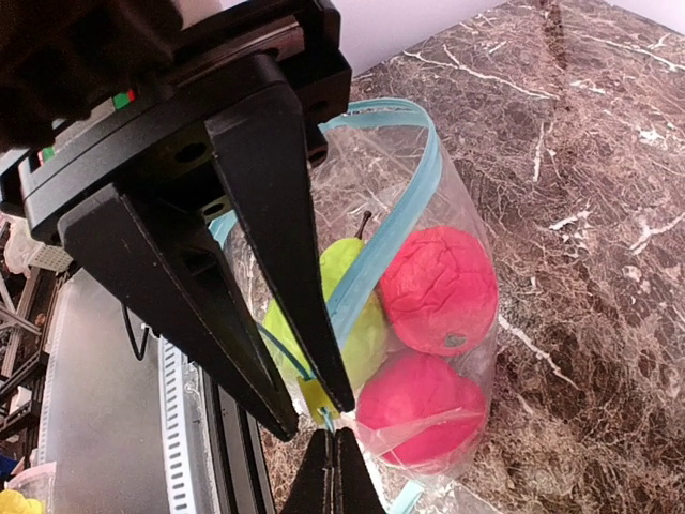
line length the spot at (590,347) to the spot at (629,262) (centimeters) = 8
sensor-to-spot at (212,281) distance (centimeters) = 8
the spot at (513,454)-the spot at (187,257) closer to camera = spot at (187,257)
camera depth of the spot at (535,140) (centimeters) = 32
